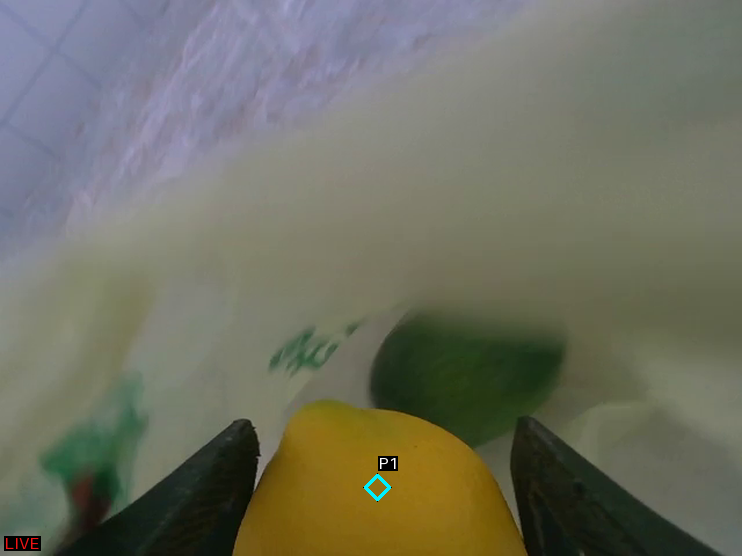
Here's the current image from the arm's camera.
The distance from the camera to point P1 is 8.1 cm.
